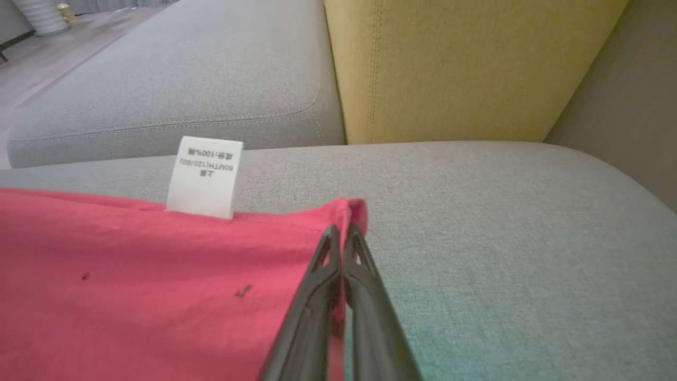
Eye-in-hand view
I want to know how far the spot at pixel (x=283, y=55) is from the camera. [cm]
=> 47.9 cm or so.
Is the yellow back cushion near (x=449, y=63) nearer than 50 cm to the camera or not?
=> Yes.
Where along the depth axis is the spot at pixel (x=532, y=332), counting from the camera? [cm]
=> The depth is 13.6 cm.
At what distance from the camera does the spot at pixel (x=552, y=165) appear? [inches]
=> Somewhere near 9.7 in.
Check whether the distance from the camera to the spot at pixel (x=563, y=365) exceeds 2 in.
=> Yes.
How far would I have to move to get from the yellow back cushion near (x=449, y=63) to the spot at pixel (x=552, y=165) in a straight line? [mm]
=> ~153 mm
